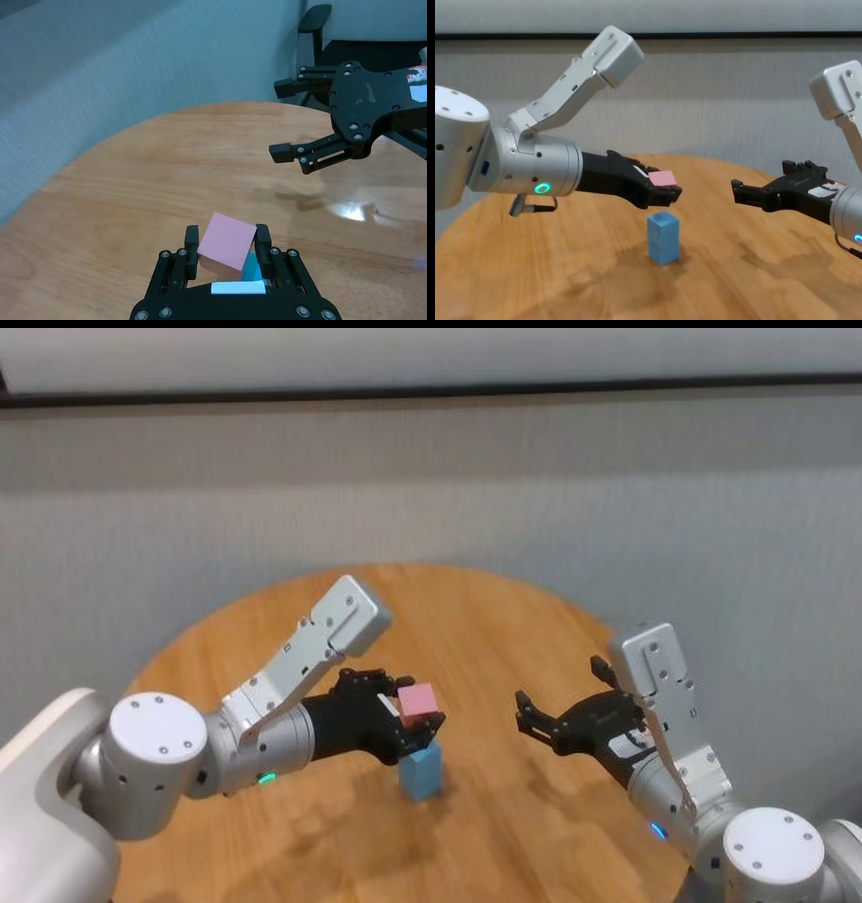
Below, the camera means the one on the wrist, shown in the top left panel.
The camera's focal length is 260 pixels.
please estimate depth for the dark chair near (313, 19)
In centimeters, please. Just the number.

97.0

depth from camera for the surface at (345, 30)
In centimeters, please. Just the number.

108.5

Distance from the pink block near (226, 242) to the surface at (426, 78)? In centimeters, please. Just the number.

18.9

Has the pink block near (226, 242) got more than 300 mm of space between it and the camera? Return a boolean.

False

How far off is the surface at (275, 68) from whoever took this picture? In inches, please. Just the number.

42.5

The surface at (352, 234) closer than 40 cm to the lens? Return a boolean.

True

